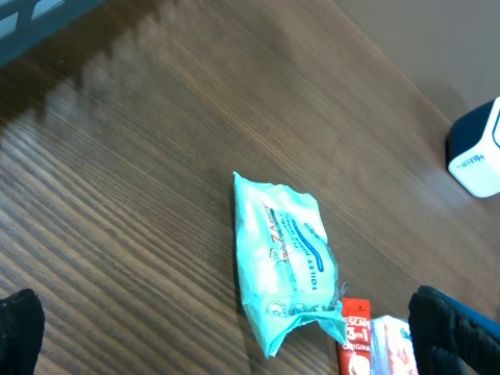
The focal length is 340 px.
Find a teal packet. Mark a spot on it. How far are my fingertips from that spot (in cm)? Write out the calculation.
Where the fingertips would meet: pixel (231, 308), depth: about 9.5 cm
Teal packet: pixel (288, 266), depth: about 20.8 cm
Ahead = object depth - fingertip depth = 20.8 - 9.5 = 11.3 cm
Right of the fingertips: about 3.4 cm
Down from the fingertips: about 1.4 cm
Distance = sqrt(ahead^2 + right^2 + down^2) = sqrt(11.3^2 + 3.4^2 + 1.4^2) = 11.9 cm
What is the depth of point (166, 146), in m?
0.244
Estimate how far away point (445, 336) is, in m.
0.073
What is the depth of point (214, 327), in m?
0.207
